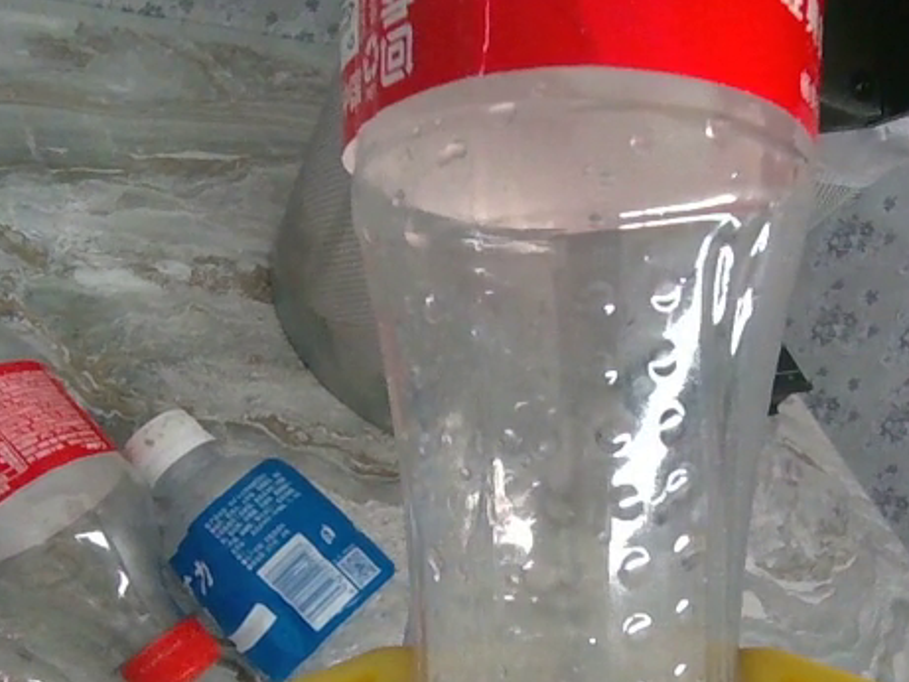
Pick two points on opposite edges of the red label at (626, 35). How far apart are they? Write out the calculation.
Real size ~ 4.9 cm
Endpoints: (357, 35), (821, 35)
Size in the image = 821 - 357 = 464 px
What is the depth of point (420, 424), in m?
0.084
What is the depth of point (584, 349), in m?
0.076
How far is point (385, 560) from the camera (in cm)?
31.4
